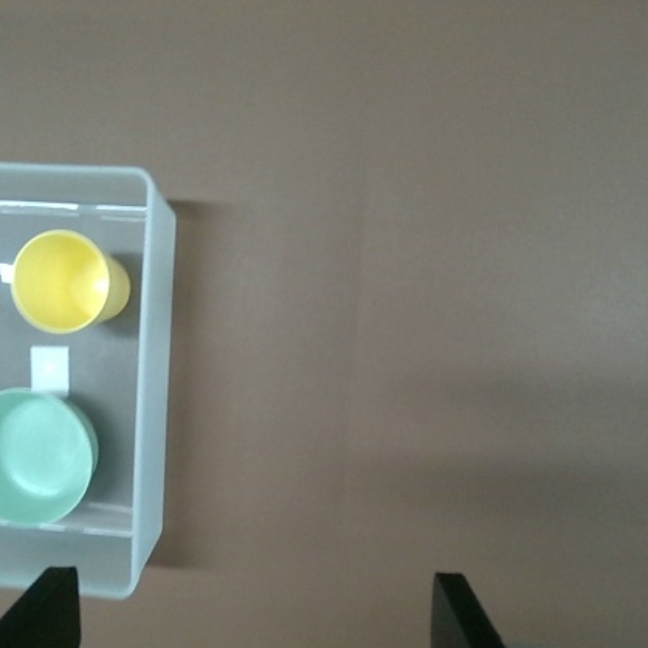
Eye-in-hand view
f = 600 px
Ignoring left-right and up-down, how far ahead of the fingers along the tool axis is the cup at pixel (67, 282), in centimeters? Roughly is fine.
37
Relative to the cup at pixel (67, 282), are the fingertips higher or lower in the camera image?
lower
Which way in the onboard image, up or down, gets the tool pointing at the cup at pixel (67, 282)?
up
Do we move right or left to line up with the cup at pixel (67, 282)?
left
